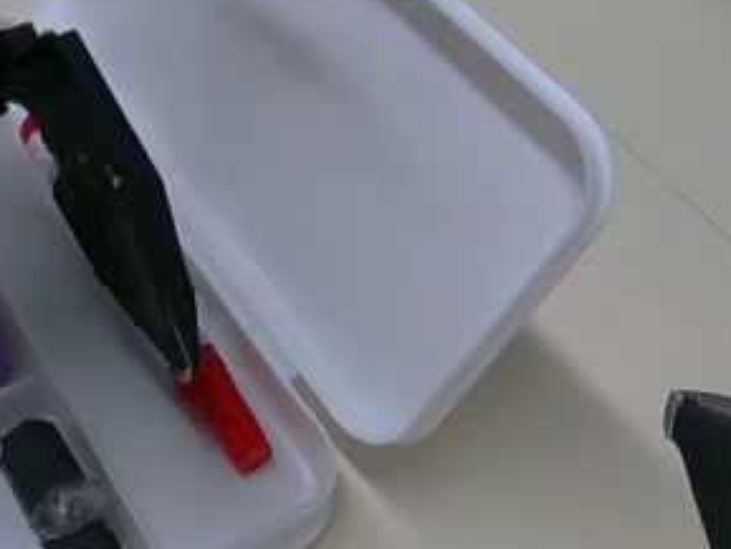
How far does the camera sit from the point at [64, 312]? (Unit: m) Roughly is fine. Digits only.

0.26

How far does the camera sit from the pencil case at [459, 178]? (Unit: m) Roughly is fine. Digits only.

0.22

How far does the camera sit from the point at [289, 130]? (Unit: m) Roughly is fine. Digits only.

0.25

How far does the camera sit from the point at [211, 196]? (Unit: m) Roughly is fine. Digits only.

0.27

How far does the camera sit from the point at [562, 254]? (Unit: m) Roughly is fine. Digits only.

0.21

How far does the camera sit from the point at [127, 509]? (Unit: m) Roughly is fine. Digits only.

0.23

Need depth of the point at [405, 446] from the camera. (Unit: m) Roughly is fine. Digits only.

0.26

